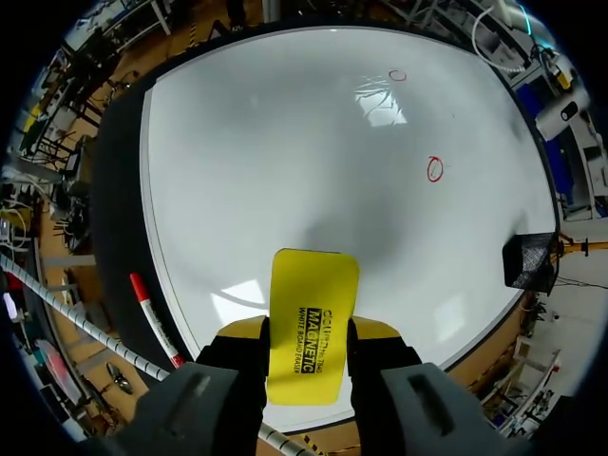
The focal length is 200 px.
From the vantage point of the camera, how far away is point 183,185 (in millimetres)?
184

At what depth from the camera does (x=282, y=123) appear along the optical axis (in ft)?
0.636

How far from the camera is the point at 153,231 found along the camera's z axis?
0.588 feet

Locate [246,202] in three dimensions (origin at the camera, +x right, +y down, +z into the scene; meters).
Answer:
(-0.061, -0.029, 0.187)

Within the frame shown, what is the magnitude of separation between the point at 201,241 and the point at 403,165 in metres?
0.231

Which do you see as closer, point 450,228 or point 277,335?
point 277,335

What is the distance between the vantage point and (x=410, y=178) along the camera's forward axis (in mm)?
198

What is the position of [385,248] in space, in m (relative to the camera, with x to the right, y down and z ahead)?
(0.077, 0.016, 0.192)

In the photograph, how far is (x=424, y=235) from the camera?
195mm

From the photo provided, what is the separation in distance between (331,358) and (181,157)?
241 mm

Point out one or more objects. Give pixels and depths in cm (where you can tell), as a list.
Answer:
- holder (532, 258)
- eraser (313, 313): 9.7 cm

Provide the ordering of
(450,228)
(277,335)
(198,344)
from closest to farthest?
(277,335), (198,344), (450,228)

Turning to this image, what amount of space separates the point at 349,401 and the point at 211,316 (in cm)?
19.6

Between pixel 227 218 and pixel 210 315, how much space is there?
103mm

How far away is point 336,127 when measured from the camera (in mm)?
197

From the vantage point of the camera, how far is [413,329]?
18.9 centimetres

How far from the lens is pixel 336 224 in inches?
7.49
